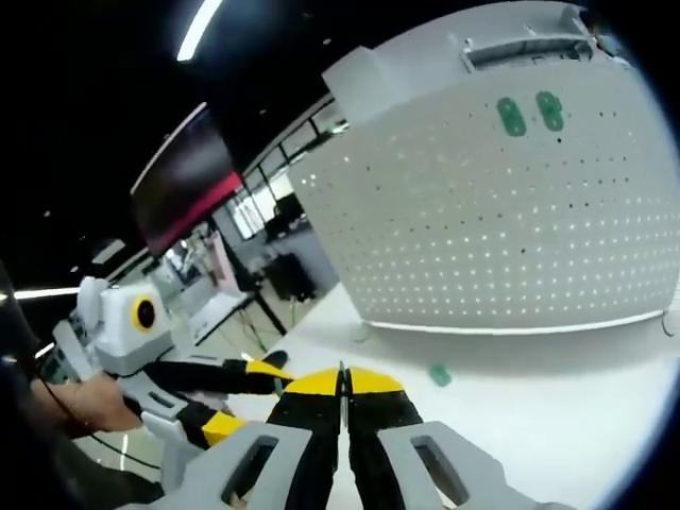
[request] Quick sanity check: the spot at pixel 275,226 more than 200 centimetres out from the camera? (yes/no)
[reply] Yes
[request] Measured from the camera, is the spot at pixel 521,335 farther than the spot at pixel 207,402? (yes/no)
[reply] Yes
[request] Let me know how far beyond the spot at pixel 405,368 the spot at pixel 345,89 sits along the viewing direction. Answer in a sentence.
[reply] Relative to the spot at pixel 405,368, the spot at pixel 345,89 is further back by 189.9 centimetres.
